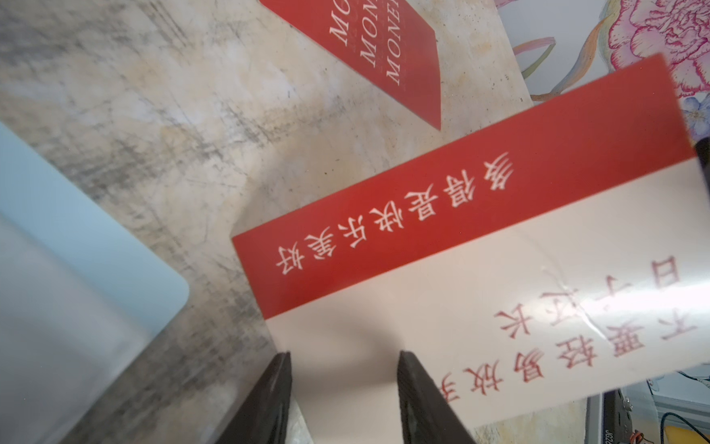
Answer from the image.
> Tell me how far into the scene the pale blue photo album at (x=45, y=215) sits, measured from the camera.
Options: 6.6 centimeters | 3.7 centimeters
6.6 centimeters
